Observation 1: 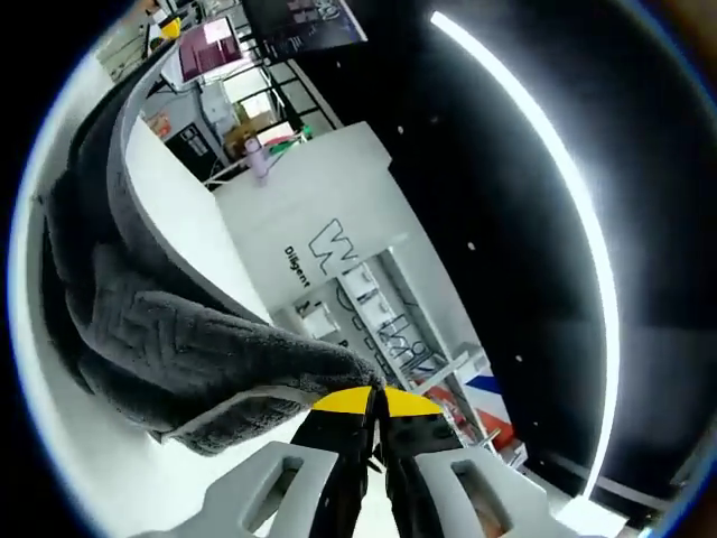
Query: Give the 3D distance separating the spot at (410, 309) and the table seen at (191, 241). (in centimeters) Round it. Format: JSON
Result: {"estimate_cm": 248}
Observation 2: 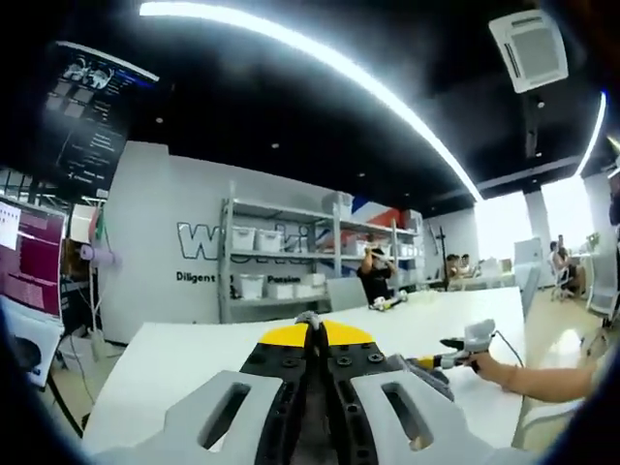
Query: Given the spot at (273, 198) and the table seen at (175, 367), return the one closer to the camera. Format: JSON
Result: {"estimate": "table seen at (175, 367)"}
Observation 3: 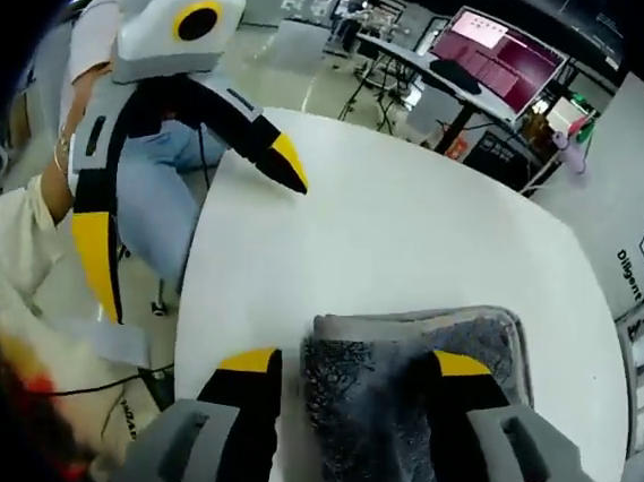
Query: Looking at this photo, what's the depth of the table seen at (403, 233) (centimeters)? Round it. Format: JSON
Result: {"estimate_cm": 21}
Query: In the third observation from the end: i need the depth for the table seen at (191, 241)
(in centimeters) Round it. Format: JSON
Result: {"estimate_cm": 53}
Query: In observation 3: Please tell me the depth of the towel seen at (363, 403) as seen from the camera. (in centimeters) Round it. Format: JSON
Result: {"estimate_cm": 10}
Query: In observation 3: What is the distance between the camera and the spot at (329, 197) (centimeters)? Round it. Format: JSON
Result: {"estimate_cm": 21}
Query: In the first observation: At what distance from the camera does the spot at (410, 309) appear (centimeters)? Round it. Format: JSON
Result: {"estimate_cm": 277}
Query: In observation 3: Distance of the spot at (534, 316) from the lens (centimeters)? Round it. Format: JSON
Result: {"estimate_cm": 20}
